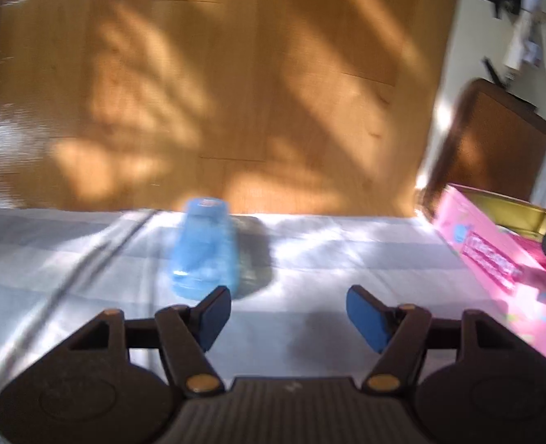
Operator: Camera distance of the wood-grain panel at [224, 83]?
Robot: about 14.7 in
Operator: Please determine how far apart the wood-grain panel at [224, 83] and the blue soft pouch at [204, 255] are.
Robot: about 9.7 in
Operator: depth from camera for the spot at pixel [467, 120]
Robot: about 16.8 in
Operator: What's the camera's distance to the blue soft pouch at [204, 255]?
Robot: about 9.5 in
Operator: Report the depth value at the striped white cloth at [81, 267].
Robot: about 8.9 in
